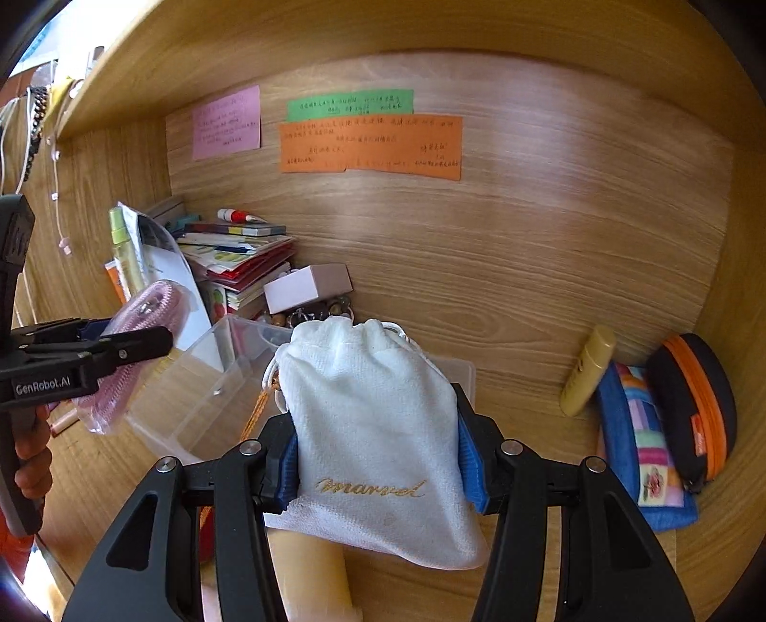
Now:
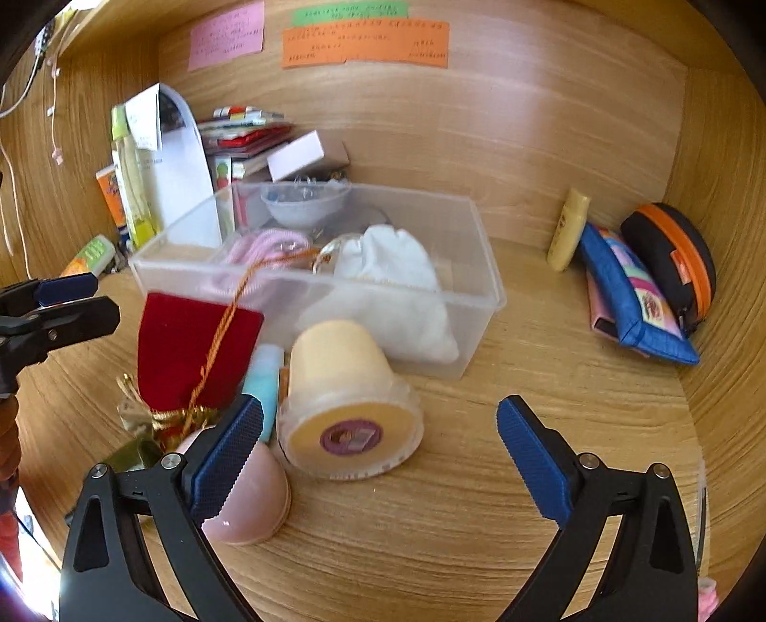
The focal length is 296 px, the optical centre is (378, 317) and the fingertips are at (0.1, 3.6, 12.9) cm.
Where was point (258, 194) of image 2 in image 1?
[254, 329]
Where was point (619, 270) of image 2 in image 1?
[629, 436]
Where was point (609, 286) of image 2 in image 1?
[614, 457]
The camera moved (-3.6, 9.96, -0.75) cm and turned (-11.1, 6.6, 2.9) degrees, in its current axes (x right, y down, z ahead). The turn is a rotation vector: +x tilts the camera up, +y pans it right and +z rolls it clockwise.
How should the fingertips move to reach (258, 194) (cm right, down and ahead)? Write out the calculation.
Match in image 1: (254, 329)
Lens distortion: too large to triangulate
Estimated depth ~ 28.6 cm
Right of the camera ~ -13.1 cm
Down from the camera ~ -13.5 cm
Offset = (right, down, depth) - fingertips = (-13.1, -13.5, 28.6) - (0.1, 3.6, 12.9) = (-13.2, -17.1, 15.7) cm
Between the fingers? no
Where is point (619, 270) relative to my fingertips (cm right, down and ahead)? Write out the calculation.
Match in image 1: (629, 436)
Lens distortion: too large to triangulate
Estimated depth ~ 21.1 cm
Right of the camera ~ 23.1 cm
Down from the camera ~ -4.5 cm
Offset = (right, down, depth) - fingertips = (23.1, -4.5, 21.1) - (0.1, 3.6, 12.9) = (23.0, -8.1, 8.2) cm
Between the fingers? no
